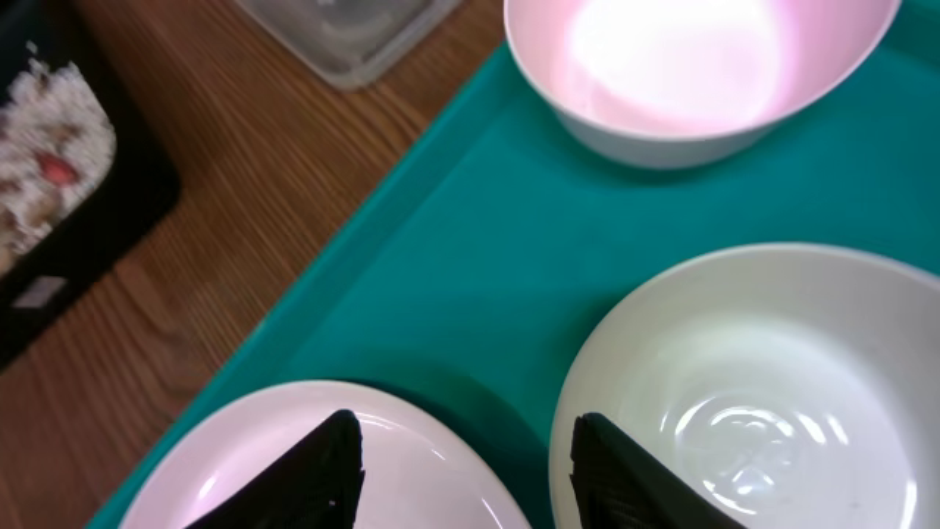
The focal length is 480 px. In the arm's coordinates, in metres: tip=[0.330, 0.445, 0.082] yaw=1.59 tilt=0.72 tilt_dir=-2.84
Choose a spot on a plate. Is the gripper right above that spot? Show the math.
Plate: pixel (432, 487)
Spot straight below the gripper: (522, 414)
Offset right in the image ≈ -0.030 m
Offset up in the image ≈ -0.024 m
Image right, in the arm's axes = (cos(yaw), sin(yaw)) = (cos(1.59), sin(1.59)) = (-0.019, 1.000)
Image up, in the arm's axes = (-sin(yaw), cos(yaw)) = (-1.000, -0.019)
Move = offset right · image right + offset up · image up = -0.030 · (-0.019, 1.000) + (-0.024) · (-1.000, -0.019) = (0.025, -0.030) m
Goal = tip + move = (0.330, 0.445) + (0.025, -0.030) = (0.355, 0.415) m
Length of the move = √(0.025² + (-0.030)²) = 0.039 m
Lined up (within 0.02 m)? 0.039 ≥ 0.02, so no
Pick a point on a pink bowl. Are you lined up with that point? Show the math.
Pink bowl: pixel (670, 78)
Spot straight below the gripper: (522, 414)
Offset right in the image ≈ 0.065 m
Offset up in the image ≈ 0.136 m
Image right, in the arm's axes = (cos(yaw), sin(yaw)) = (cos(1.59), sin(1.59)) = (-0.019, 1.000)
Image up, in the arm's axes = (-sin(yaw), cos(yaw)) = (-1.000, -0.019)
Move = offset right · image right + offset up · image up = 0.065 · (-0.019, 1.000) + 0.136 · (-1.000, -0.019) = (-0.137, 0.062) m
Goal = tip + move = (0.330, 0.445) + (-0.137, 0.062) = (0.193, 0.507) m
Length of the move = √((-0.137)² + 0.062²) = 0.150 m
Lined up (within 0.02 m)? 0.150 ≥ 0.02, so no
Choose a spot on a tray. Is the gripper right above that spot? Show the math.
Tray: pixel (510, 232)
Spot straight below the gripper: (522, 414)
Offset right in the image ≈ -0.005 m
Offset up in the image ≈ 0.073 m
Image right, in the arm's axes = (cos(yaw), sin(yaw)) = (cos(1.59), sin(1.59)) = (-0.019, 1.000)
Image up, in the arm's axes = (-sin(yaw), cos(yaw)) = (-1.000, -0.019)
Move = offset right · image right + offset up · image up = -0.005 · (-0.019, 1.000) + 0.073 · (-1.000, -0.019) = (-0.073, -0.006) m
Goal = tip + move = (0.330, 0.445) + (-0.073, -0.006) = (0.257, 0.439) m
Length of the move = √((-0.073)² + (-0.006)²) = 0.073 m
Lined up (within 0.02 m)? 0.073 ≥ 0.02, so no
